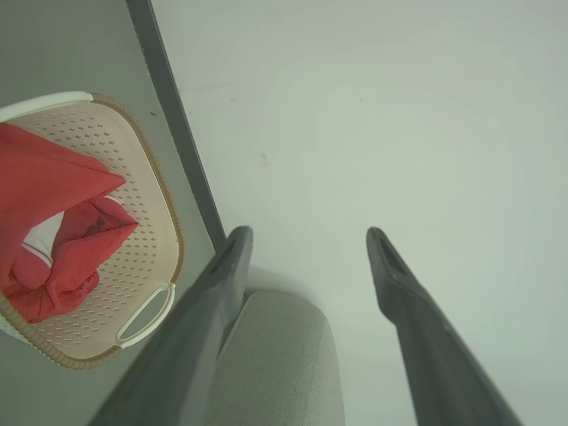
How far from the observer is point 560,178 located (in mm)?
496

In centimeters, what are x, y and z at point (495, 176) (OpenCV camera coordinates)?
(41.6, -7.2, 53.1)

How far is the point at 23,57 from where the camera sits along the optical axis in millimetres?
415

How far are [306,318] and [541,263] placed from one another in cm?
56.9

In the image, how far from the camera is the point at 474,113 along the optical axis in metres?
0.493

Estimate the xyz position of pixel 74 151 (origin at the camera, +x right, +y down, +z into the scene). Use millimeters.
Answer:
(-302, -89, 431)

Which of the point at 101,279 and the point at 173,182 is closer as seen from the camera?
the point at 101,279

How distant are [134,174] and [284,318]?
49.6 cm

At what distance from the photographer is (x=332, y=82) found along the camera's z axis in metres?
0.539

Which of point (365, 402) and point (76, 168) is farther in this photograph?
point (365, 402)

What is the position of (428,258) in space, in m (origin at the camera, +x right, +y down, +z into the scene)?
(0.348, 0.111, 0.663)

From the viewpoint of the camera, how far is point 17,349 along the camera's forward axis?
40.0cm

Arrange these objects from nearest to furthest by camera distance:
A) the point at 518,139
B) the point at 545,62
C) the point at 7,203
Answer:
the point at 7,203 < the point at 545,62 < the point at 518,139

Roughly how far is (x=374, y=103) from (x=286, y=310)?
548 mm

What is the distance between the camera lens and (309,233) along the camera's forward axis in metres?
0.728

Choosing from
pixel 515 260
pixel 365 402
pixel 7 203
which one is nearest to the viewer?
pixel 7 203

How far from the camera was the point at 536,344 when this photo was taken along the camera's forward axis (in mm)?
694

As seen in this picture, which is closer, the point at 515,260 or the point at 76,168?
the point at 76,168

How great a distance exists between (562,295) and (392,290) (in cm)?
83.6

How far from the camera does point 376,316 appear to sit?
806 mm

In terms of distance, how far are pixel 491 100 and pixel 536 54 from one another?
0.089 m

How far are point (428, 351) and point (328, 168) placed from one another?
1.898 ft

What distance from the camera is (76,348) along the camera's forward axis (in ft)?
1.151
